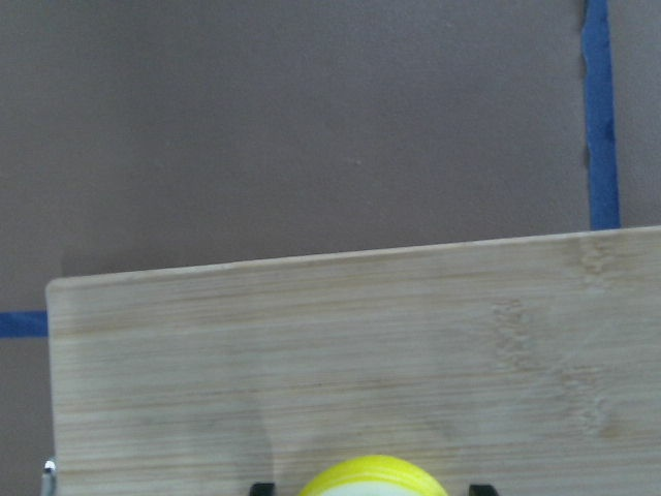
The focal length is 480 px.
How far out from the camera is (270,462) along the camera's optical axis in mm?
159

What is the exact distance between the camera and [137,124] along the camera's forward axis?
18.6cm

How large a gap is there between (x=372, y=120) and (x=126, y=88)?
0.097 metres

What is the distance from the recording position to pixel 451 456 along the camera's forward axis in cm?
15.6

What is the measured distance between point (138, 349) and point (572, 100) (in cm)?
17.9

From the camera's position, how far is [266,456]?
0.159 meters

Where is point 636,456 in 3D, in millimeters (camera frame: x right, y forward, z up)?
(98, 153, -68)

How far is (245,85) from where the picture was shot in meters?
0.184

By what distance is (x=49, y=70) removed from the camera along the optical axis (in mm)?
189

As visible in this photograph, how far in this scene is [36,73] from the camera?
0.189 metres

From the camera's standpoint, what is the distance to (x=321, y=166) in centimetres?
18.0

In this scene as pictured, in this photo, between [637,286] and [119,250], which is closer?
[637,286]

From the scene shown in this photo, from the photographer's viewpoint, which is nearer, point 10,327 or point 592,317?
point 592,317

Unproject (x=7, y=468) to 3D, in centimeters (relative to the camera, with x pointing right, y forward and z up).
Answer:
(-12.5, 18.3, -8.6)

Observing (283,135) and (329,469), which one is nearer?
(329,469)

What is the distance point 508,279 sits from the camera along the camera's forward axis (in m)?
0.157

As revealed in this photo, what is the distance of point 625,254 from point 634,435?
58mm

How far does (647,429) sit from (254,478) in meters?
0.129

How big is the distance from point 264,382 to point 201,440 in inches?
1.14

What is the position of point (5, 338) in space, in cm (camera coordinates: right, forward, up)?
(-12.7, 18.5, -3.6)

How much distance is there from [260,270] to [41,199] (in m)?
0.096
